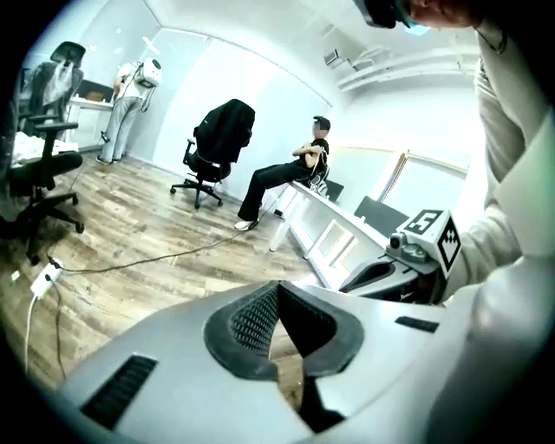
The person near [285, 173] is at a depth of 4.5 ft.
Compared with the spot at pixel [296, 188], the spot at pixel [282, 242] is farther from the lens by 1.2 ft.
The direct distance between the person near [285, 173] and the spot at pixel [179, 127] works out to 5.9 ft.
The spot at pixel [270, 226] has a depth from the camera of 6.3 ft.
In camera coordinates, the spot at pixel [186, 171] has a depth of 5.9 ft.
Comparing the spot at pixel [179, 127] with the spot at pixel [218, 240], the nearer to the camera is the spot at pixel [218, 240].
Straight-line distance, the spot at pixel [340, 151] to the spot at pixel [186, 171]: 8.4 ft.
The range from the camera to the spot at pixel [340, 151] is 6.3 ft.
